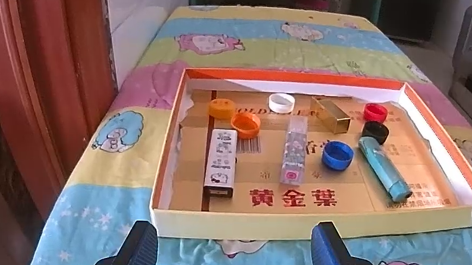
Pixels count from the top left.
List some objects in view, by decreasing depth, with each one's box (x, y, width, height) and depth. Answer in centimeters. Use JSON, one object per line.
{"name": "white bottle cap", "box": [268, 93, 27, 21], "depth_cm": 40.8}
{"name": "red bottle cap", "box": [363, 104, 25, 19], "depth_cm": 40.3}
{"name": "orange bottle cap", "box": [208, 98, 27, 22], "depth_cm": 36.8}
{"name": "gold small box", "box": [311, 97, 39, 37], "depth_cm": 35.8}
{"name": "orange bottle cap", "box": [231, 112, 30, 27], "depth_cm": 35.4}
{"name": "black bottle cap", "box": [362, 121, 27, 24], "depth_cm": 35.1}
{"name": "blue bottle cap", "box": [322, 141, 32, 30], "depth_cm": 32.4}
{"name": "white small box", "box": [204, 129, 33, 69], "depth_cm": 28.1}
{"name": "teal cylindrical tube", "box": [358, 137, 54, 66], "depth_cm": 27.9}

